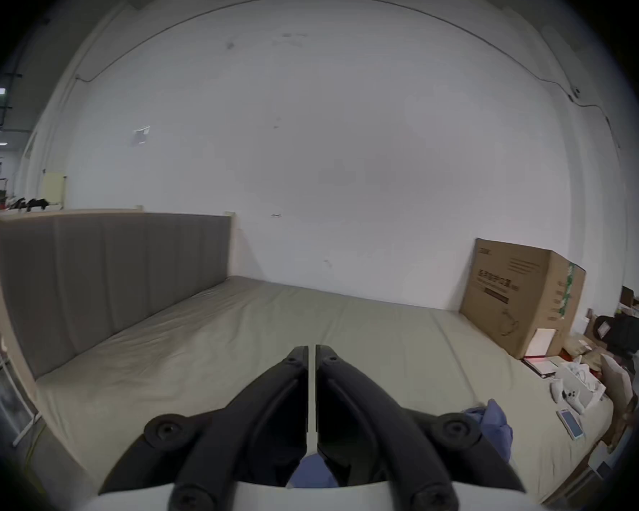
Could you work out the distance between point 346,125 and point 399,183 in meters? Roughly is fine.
0.46 metres
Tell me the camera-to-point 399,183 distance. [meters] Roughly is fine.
1.08 metres
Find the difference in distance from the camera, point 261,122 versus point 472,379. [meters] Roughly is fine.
0.62 metres
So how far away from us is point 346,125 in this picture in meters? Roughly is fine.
1.05 metres
